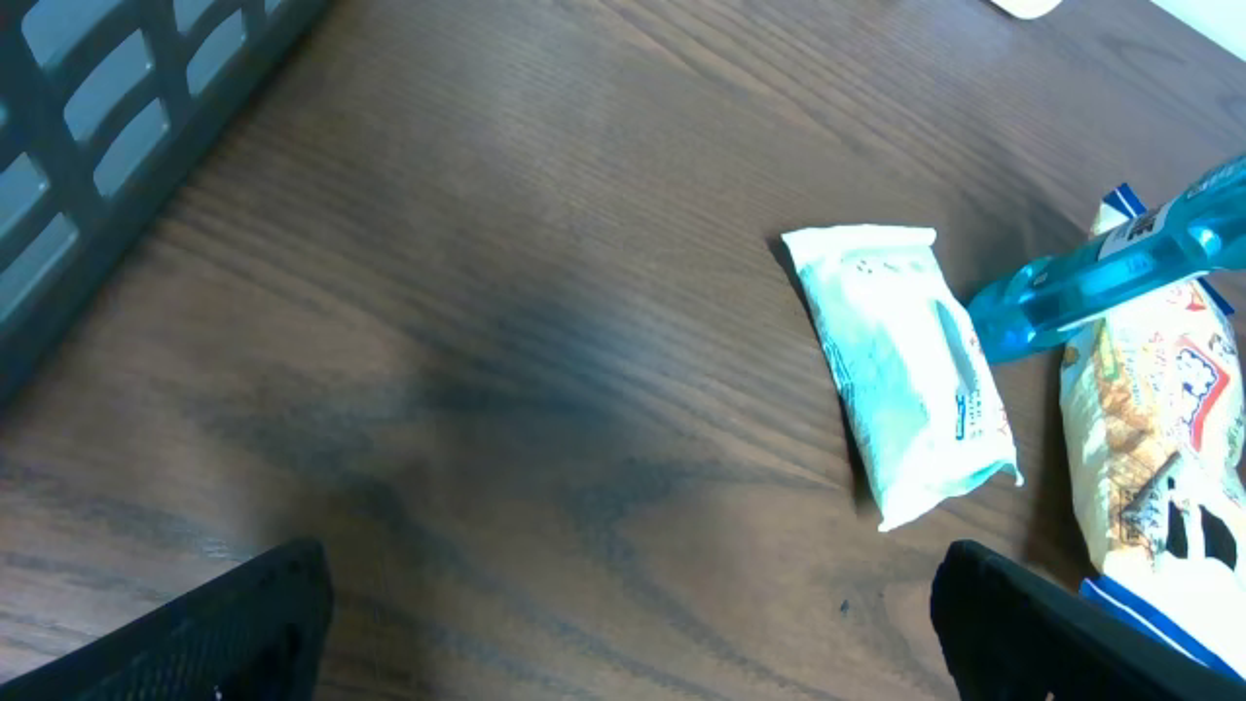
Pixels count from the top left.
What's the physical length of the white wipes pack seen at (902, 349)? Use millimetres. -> 112 millimeters
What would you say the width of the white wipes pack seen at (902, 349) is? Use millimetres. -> 57 millimeters
